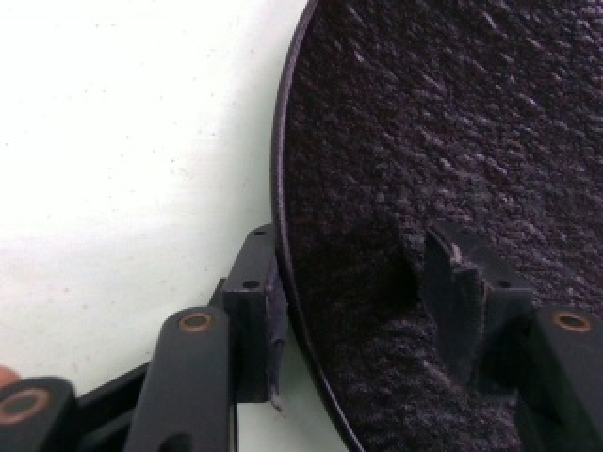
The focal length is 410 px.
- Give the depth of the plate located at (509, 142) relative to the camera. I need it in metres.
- 0.126 m
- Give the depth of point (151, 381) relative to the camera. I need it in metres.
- 0.056 m
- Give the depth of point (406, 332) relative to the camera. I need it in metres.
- 0.095 m
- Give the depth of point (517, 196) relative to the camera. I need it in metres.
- 0.125 m
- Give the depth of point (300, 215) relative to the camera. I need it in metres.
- 0.089 m
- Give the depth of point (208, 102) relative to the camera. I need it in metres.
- 0.111 m
